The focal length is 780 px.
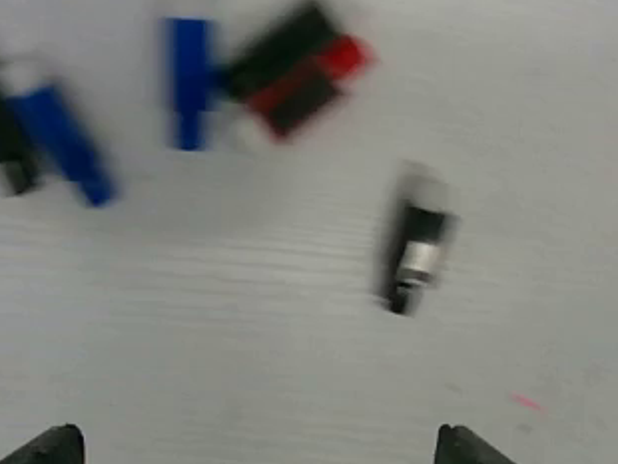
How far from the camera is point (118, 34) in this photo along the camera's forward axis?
0.21 m

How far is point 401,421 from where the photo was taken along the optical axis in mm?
258

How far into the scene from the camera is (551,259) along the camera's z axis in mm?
252

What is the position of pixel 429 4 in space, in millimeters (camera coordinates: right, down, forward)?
(33, -62, 222)

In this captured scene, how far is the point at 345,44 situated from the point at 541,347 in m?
0.12

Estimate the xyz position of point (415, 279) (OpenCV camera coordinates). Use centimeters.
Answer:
(3.3, 1.5, 24.3)

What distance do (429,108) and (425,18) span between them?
0.03m

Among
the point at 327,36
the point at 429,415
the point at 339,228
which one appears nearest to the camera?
the point at 327,36

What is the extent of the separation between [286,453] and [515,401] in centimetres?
8.2

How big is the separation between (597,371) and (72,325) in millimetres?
177

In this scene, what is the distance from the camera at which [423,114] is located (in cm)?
23.0

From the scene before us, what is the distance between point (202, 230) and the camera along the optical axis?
227mm

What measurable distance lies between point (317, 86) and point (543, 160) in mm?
77

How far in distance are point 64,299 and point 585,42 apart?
0.17 meters

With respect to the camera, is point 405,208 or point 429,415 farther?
point 429,415

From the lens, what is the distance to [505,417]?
0.27 metres

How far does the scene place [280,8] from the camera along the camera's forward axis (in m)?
0.21

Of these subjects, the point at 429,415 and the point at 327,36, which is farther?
the point at 429,415

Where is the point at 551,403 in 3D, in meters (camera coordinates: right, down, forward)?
(0.085, 0.060, 0.268)

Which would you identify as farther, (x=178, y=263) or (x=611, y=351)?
(x=611, y=351)

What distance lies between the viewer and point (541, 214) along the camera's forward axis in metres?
0.25

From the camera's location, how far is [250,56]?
8.18 inches

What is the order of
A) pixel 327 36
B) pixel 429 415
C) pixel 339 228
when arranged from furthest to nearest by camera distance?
pixel 429 415, pixel 339 228, pixel 327 36
